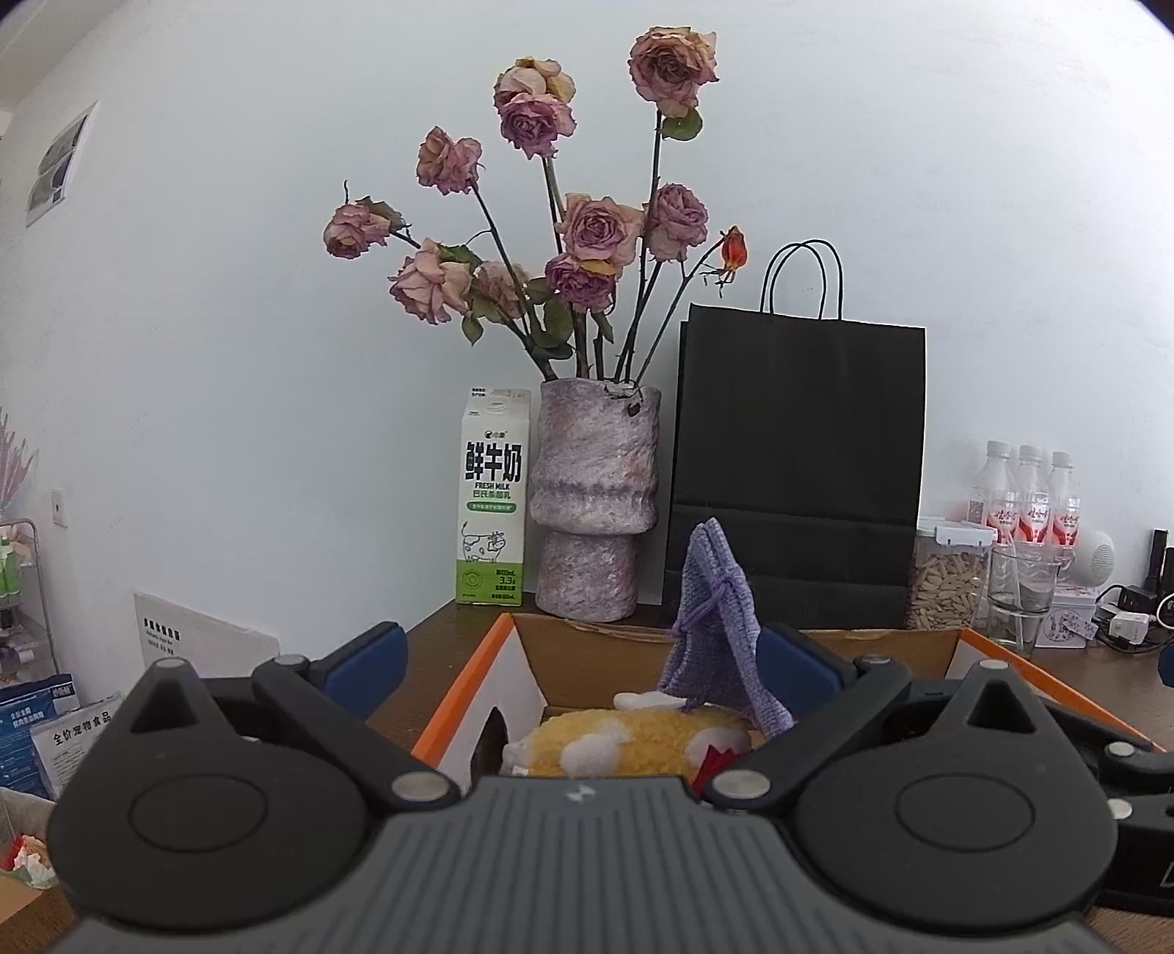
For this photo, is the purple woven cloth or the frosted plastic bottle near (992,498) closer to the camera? purple woven cloth
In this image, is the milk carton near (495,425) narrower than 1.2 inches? no
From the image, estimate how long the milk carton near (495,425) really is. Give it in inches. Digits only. 9.2
